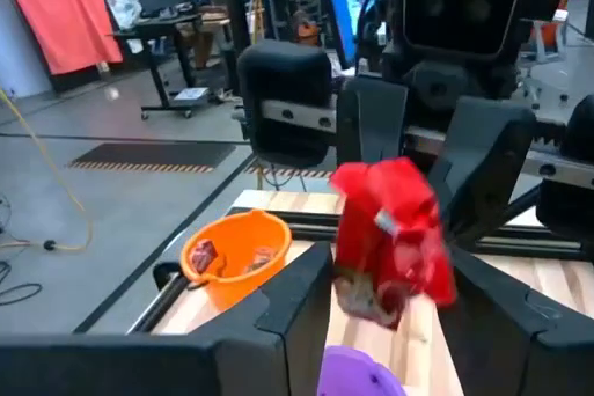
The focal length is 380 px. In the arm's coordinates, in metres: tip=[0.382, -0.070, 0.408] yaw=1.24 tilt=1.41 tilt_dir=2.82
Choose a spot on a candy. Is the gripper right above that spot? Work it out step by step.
Candy: pixel (388, 244)
Spot straight below the gripper: (382, 256)
Offset right in the image ≈ 0.000 m
Offset up in the image ≈ -0.015 m, after correcting for the viewing angle (in raw pixels, the point is above the landing spot)
Image right, in the arm's axes = (cos(yaw), sin(yaw)) = (cos(1.24), sin(1.24)) = (0.325, 0.946)
Image up, in the arm's axes = (-sin(yaw), cos(yaw)) = (-0.946, 0.325)
Move = offset right * image right + offset up * image up = 0.000 * (0.325, 0.946) + (-0.015) * (-0.946, 0.325) = (0.014, -0.005) m
Target = tip + move = (0.382, -0.070) + (0.014, -0.005) = (0.396, -0.075) m
Length of the move = sqrt(0.014^2 + (-0.005)^2) = 0.015 m
Lined up (within 0.02 m)? 0.015 < 0.02, so yes
